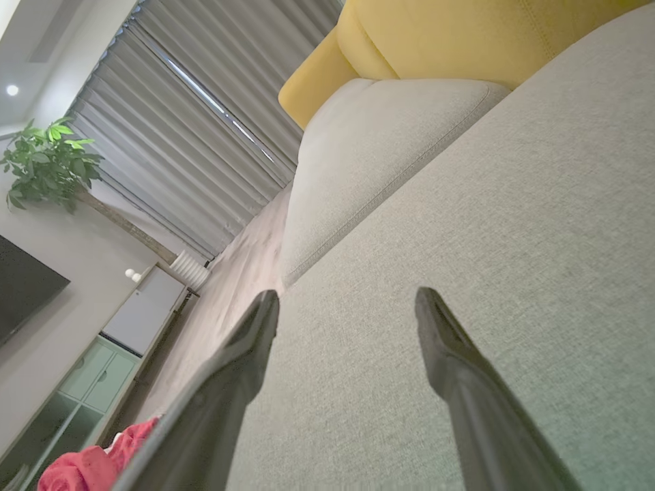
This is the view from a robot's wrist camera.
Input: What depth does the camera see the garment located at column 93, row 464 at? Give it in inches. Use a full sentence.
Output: In this image, the depth of the garment located at column 93, row 464 is roughly 15.3 inches.
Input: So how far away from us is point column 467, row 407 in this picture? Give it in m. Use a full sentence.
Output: Along the camera's viewing axis, point column 467, row 407 is 0.066 meters out.
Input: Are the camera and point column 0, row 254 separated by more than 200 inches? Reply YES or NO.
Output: NO
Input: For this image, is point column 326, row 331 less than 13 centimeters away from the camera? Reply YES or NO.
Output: NO
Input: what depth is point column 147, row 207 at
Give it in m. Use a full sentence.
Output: The range from the camera to point column 147, row 207 is 3.954 meters.
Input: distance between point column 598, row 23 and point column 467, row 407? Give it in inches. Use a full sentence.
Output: In the real scene, point column 598, row 23 and point column 467, row 407 are separated by 24.4 inches, point to point.
